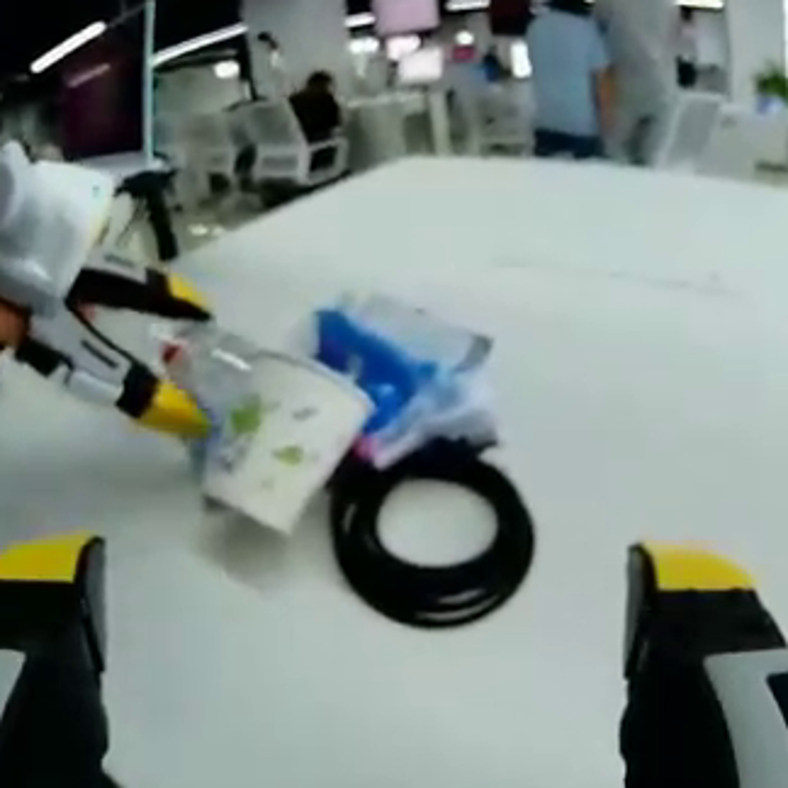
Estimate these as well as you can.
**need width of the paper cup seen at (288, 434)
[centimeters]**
It measures about 6.1 centimeters.

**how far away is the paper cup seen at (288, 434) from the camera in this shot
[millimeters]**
I'd say 247 millimeters.

